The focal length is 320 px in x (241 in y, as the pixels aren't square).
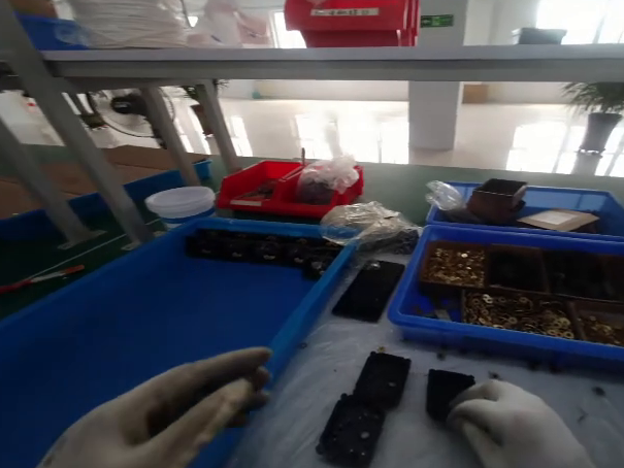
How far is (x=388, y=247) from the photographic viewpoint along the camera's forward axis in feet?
2.15

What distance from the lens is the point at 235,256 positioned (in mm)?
735

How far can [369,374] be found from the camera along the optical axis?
16.20 inches

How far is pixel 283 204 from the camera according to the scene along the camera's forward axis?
837 millimetres

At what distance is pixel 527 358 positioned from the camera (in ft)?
1.27

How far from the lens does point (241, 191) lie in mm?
963

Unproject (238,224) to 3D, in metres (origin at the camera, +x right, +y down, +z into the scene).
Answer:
(-0.142, -0.030, 0.754)

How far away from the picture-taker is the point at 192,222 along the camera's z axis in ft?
2.56

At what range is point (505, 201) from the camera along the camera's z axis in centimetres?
65.6

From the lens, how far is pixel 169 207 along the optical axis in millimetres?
828
